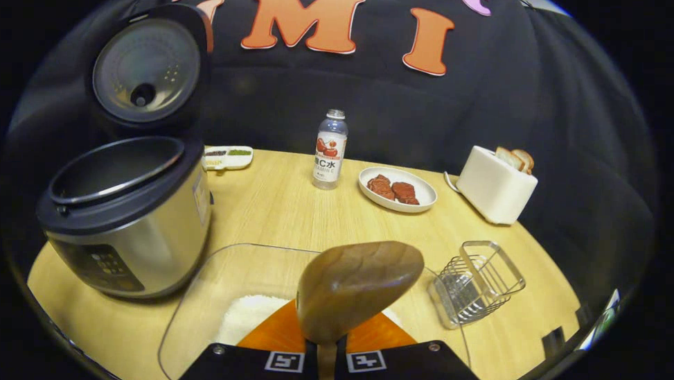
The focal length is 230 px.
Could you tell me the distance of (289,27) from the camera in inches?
18.55

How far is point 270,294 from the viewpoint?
8.93 inches

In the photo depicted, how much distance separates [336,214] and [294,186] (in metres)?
0.131

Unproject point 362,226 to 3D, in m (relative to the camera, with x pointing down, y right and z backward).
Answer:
(0.071, 0.045, -0.380)

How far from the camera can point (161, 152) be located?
196 millimetres

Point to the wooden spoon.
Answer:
(357, 290)

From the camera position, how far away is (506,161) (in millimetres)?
430

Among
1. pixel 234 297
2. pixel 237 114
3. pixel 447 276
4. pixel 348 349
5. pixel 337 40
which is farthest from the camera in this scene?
pixel 237 114

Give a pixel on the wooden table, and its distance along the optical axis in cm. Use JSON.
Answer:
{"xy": [288, 204], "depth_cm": 41.2}

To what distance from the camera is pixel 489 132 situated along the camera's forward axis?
2.156 feet

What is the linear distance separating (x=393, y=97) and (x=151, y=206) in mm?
662

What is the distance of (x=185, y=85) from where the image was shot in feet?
0.679

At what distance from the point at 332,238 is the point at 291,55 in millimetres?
578

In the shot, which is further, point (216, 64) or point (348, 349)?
point (216, 64)

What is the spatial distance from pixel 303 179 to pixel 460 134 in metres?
0.561

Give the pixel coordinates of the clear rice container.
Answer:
(225,287)

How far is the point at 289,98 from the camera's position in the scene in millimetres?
605

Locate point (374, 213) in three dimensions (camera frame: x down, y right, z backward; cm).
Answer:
(5.2, 7.3, -42.3)

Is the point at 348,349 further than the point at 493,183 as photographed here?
No

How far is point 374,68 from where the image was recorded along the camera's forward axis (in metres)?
0.557
